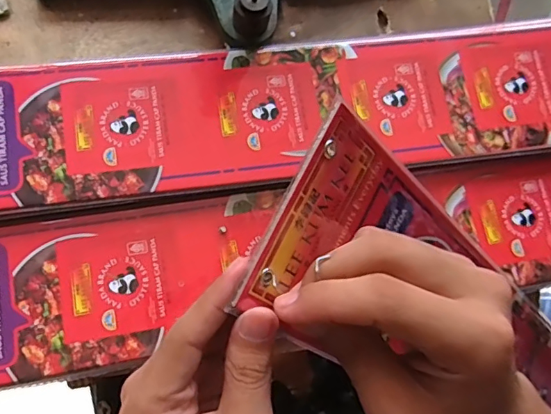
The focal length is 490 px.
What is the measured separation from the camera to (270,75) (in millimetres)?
394

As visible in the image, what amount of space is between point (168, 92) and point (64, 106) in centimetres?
7.9

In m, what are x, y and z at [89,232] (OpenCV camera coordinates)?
(-0.139, 0.019, 0.352)

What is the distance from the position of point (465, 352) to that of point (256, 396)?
0.282 feet

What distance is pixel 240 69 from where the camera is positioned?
1.277ft

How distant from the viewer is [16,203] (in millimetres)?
334

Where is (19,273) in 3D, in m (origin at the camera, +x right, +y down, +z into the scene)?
(-0.185, 0.047, 0.339)

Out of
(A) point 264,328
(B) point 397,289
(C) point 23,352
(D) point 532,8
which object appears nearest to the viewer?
(B) point 397,289

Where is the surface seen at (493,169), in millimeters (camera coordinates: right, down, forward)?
(185, -33, 441)

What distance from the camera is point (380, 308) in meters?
0.194

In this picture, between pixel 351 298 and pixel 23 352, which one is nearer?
pixel 351 298

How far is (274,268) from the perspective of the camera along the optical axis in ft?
0.747

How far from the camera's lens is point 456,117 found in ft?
1.391

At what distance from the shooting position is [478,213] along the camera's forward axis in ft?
1.408

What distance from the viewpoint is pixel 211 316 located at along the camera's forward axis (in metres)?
0.215

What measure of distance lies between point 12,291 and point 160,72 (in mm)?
195

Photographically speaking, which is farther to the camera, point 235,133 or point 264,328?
point 235,133

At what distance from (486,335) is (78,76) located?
320 mm

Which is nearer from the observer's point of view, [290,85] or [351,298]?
[351,298]

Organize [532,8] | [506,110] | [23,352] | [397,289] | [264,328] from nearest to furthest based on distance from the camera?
[397,289] → [264,328] → [23,352] → [506,110] → [532,8]

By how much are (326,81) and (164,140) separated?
0.142m

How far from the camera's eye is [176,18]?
0.422 meters

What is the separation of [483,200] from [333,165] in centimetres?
24.2
